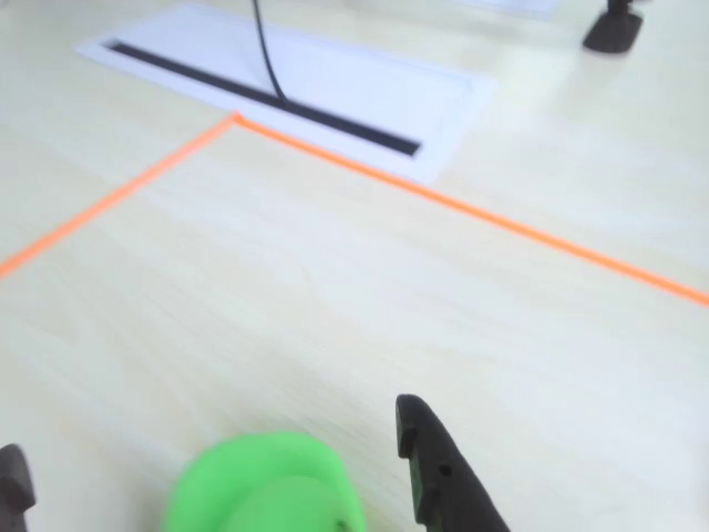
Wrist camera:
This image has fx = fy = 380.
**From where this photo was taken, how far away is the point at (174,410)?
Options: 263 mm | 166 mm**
166 mm

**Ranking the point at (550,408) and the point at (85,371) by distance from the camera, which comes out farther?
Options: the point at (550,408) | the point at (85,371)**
the point at (85,371)

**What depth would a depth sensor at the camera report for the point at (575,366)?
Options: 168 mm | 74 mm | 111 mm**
168 mm

